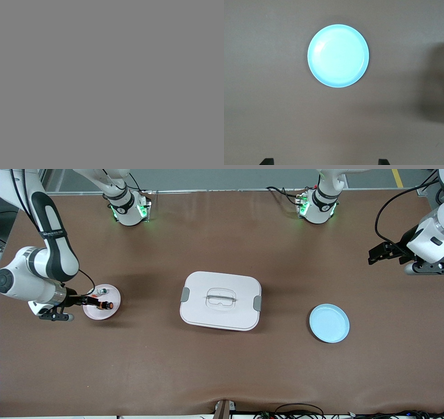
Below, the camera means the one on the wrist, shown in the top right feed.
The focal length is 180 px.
(1) The blue plate located at (338, 56) width?
Solution: It's about 18.8 cm across.
(2) Report the depth value at the blue plate located at (338, 56).
Solution: Close to 54.3 cm.
